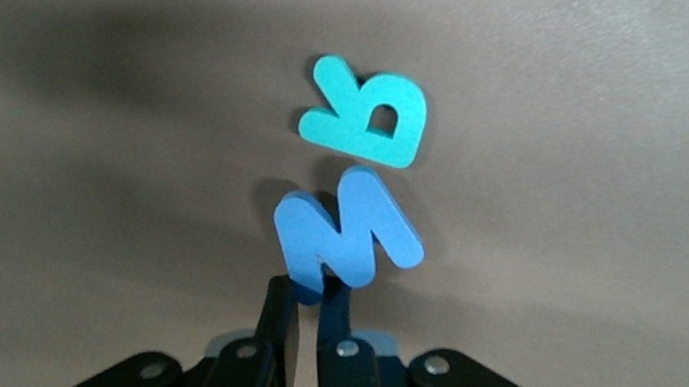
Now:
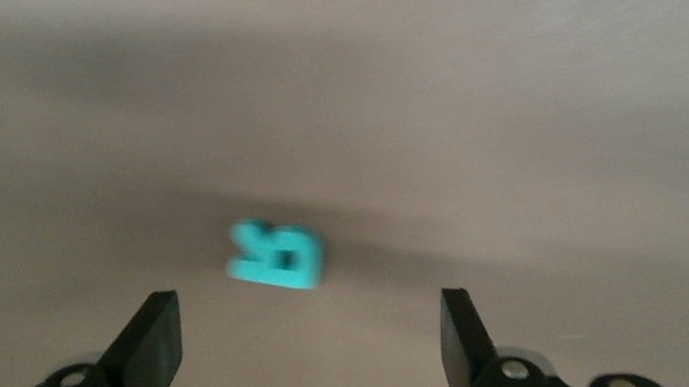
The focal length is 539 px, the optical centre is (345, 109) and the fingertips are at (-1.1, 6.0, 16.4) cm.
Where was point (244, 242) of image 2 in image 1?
[329, 88]
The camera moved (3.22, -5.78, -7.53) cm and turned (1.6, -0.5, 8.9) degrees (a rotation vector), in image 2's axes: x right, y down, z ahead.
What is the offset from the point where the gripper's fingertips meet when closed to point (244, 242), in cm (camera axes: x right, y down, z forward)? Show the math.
Match in image 1: (329, 88)
Lens distortion: small
Corrected for the turn = (329, 88) rotated by (-1.6, 0.5, -8.9) degrees = (332, 105)
Disparity in y = 105 − 242 = -137 px
Pixels from centre = 105 − 109 = -4 px
Depth = (focal length × move down − pixels from centre × move ahead) / disparity = (539 × (-5.78) − (-4) × (-7.53)) / (-137) = (-3115.42 − 30.12) / (-137) = -3145.54 / (-137) = 23.0 cm
Right of the camera = (x − centre x) × depth / focal length = (244 − 345) × 23.0 / 539 = -4.3 cm
Down from the camera = (y − centre y) × depth / focal length = (242 − 109) × 23.0 / 539 = 5.7 cm
From the fingertips = (right, down, depth) − fingertips = (-4.3, 5.7, 23.0) − (-1.1, 6.0, 16.4) = (-3.2, -0.3, 6.6) cm
Would closing now pinch that exact spot? no
